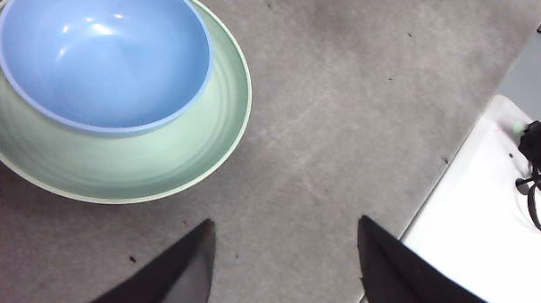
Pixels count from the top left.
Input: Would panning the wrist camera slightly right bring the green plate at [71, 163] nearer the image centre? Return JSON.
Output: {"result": "no"}
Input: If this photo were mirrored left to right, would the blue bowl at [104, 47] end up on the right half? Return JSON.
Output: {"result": "yes"}
